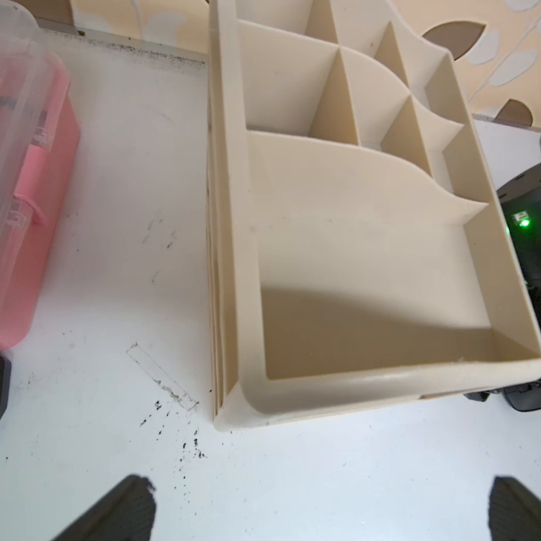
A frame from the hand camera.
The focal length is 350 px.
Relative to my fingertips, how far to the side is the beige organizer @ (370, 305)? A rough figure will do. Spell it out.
one inch right
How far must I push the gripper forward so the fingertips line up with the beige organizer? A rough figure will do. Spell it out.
four inches
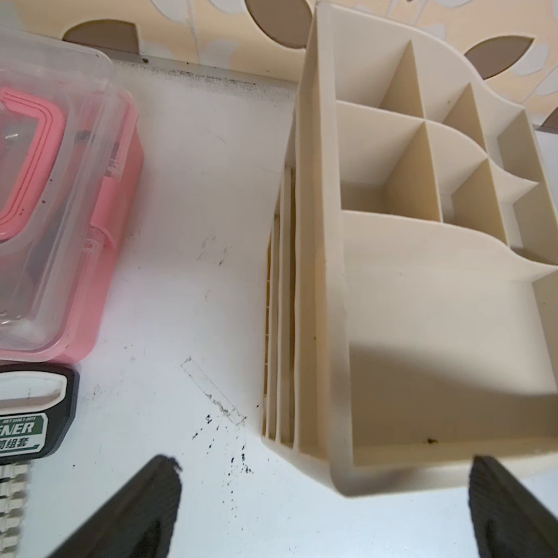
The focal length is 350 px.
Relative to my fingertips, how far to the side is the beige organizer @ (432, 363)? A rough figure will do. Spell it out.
two inches right
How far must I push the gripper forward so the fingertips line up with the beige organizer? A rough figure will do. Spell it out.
three inches
